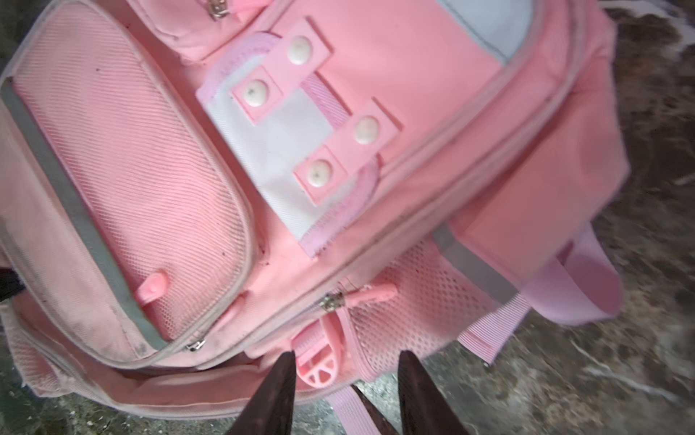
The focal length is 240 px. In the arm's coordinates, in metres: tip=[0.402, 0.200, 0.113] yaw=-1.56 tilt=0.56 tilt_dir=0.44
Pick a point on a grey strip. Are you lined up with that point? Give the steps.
Grey strip: pixel (66, 192)
Spot straight below the gripper: (357, 332)
Error right in the image ≈ -0.199 m
Error up in the image ≈ 0.074 m
Image right, in the arm's axes = (cos(yaw), sin(yaw)) = (cos(-1.56), sin(-1.56)) = (0.011, -1.000)
Image up, in the arm's axes = (-sin(yaw), cos(yaw)) = (1.000, 0.011)
Move = error right × image right + error up × image up = -0.199 × (0.011, -1.000) + 0.074 × (1.000, 0.011) = (0.072, 0.200) m
Goal = tip + move = (0.402, 0.200) + (0.072, 0.200) = (0.474, 0.400) m
Distance to move = √(0.072² + 0.200²) = 0.213 m
Lined up (within 0.02 m)? 0.213 ≥ 0.02, so no
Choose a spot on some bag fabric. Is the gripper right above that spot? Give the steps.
Bag fabric: pixel (338, 194)
Spot straight below the gripper: (357, 332)
Error right in the image ≈ -0.009 m
Error up in the image ≈ 0.066 m
Image right, in the arm's axes = (cos(yaw), sin(yaw)) = (cos(-1.56), sin(-1.56)) = (0.011, -1.000)
Image up, in the arm's axes = (-sin(yaw), cos(yaw)) = (1.000, 0.011)
Move = error right × image right + error up × image up = -0.009 × (0.011, -1.000) + 0.066 × (1.000, 0.011) = (0.066, 0.010) m
Goal = tip + move = (0.402, 0.200) + (0.066, 0.010) = (0.468, 0.210) m
Distance to move = √(0.066² + 0.010²) = 0.067 m
Lined up (within 0.02 m)? 0.067 ≥ 0.02, so no
